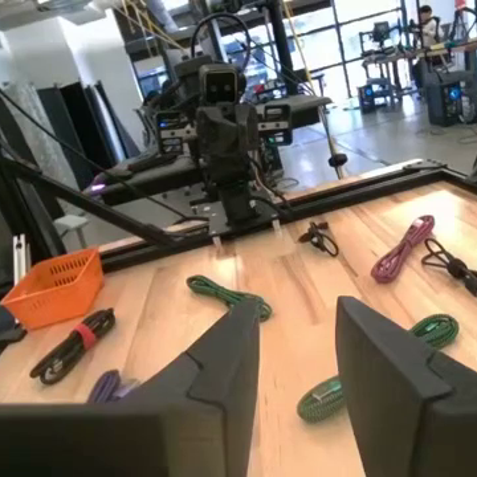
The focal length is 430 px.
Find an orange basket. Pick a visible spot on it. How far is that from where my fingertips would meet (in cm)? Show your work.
Where the fingertips would meet: pixel (302, 314), depth ≈ 10.9 cm
Orange basket: pixel (49, 298), depth ≈ 59.1 cm
Forward = object depth - fingertip depth = 59.1 - 10.9 = 48.2 cm
Right of the fingertips ≈ -30.2 cm
Down from the fingertips ≈ 6.1 cm
Distance = √(forward² + right² + down²) = √(48.2² + (-30.2)² + 6.1²) = 57.2 cm
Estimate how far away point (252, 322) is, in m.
0.087
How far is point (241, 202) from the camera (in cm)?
75.4
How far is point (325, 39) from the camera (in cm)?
492.9
